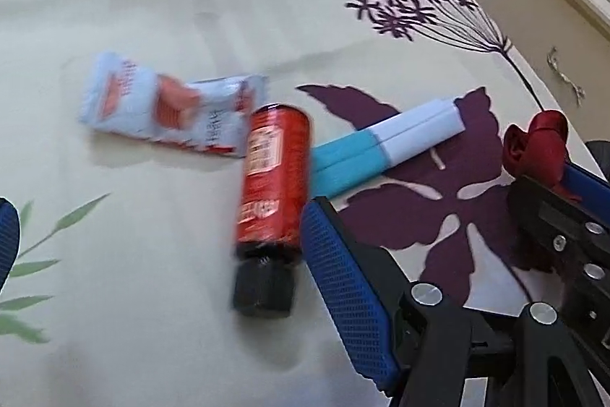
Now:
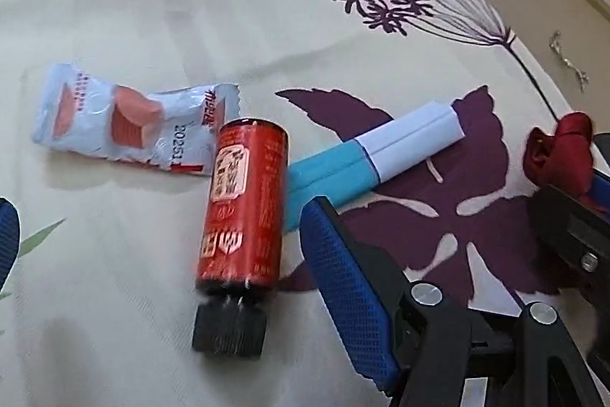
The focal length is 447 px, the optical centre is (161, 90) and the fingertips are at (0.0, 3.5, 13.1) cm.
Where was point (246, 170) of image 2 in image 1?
[280, 146]
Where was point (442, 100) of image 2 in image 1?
[445, 98]
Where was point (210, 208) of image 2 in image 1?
[246, 180]
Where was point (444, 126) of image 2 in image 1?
[446, 120]
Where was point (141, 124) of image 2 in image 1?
[181, 108]
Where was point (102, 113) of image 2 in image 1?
[145, 98]
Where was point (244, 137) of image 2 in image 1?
[275, 120]
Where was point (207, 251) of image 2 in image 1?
[244, 217]
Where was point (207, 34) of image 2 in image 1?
[233, 33]
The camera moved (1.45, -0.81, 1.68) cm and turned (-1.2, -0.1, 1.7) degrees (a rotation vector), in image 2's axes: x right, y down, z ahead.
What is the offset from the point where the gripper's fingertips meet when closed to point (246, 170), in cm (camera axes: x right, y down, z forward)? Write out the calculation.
Same point in image 1: (280, 146)
Lens distortion: small
Corrected for the turn = (280, 146) rotated by (1.2, 0.1, -1.7) degrees = (282, 133)
Shift in y = 133 - 170 = -37 px
Pixels from centre = 133 - 90 = 43 px
Depth = (focal length * move down - pixels from centre * move ahead) / shift = (447 * (-0.81) - 43 * 1.68) / (-37) = (-362.07 - 72.24) / (-37) = -434.31 / (-37) = 11.7 cm
Right of the camera = (x - centre x) * depth / focal length = (246 - 161) * 11.7 / 447 = 2.2 cm
Down from the camera = (y - centre y) * depth / focal length = (170 - 90) * 11.7 / 447 = 2.1 cm
Offset = (right, down, depth) - fingertips = (2.2, 2.1, 11.7) - (0.0, 3.5, 13.1) = (2.2, -1.4, -1.4) cm
Between the fingers? maybe
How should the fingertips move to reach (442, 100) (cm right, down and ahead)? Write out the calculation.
Same point in image 1: (445, 98)
Lens distortion: too large to triangulate
Depth ≈ 16.6 cm
Right of the camera ≈ 12.2 cm
Down from the camera ≈ 0.5 cm
Offset = (right, down, depth) - fingertips = (12.2, 0.5, 16.6) - (0.0, 3.5, 13.1) = (12.2, -3.0, 3.5) cm
Between the fingers? no
